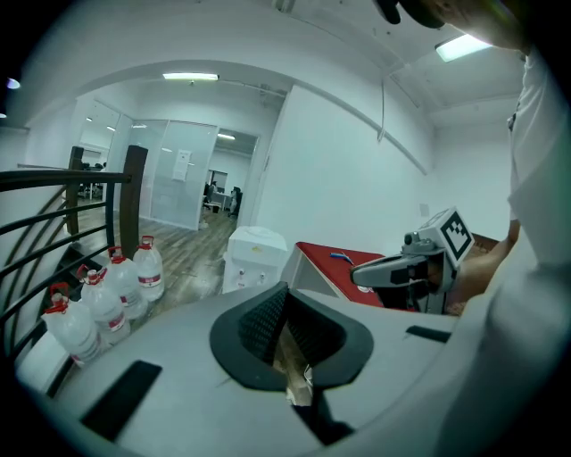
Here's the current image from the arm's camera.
How far from the red desk at column 332, row 265 is point column 365, row 148 (inches)? -> 47.2
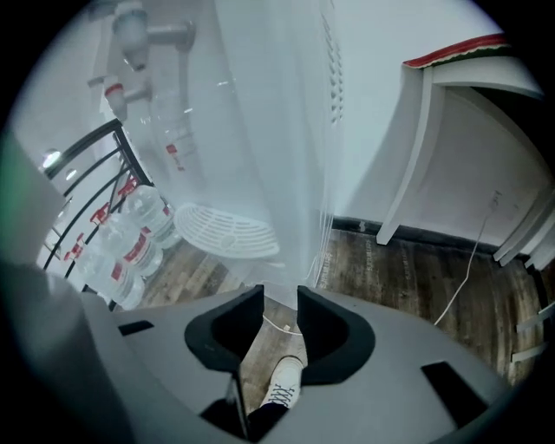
How far from point column 244, row 147 is point column 250, row 293 (inches)? -> 4.4
